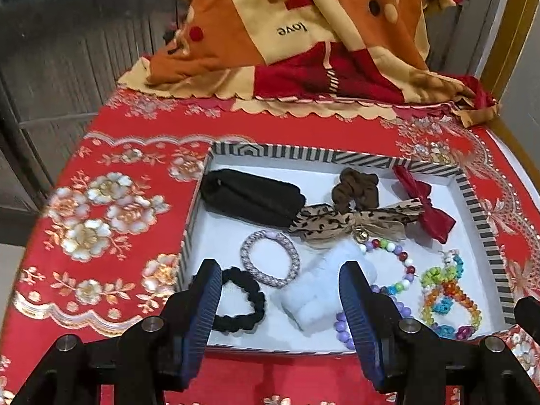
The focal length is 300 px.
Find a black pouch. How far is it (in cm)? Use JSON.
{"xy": [262, 201], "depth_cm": 30.2}
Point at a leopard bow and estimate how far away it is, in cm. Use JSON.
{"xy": [319, 225], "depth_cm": 29.4}
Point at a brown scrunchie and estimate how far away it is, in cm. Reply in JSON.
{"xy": [356, 185], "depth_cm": 32.5}
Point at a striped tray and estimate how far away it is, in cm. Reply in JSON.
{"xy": [216, 236], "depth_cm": 30.3}
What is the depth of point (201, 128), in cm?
42.4
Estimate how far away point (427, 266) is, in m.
0.296
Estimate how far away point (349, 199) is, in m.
0.322
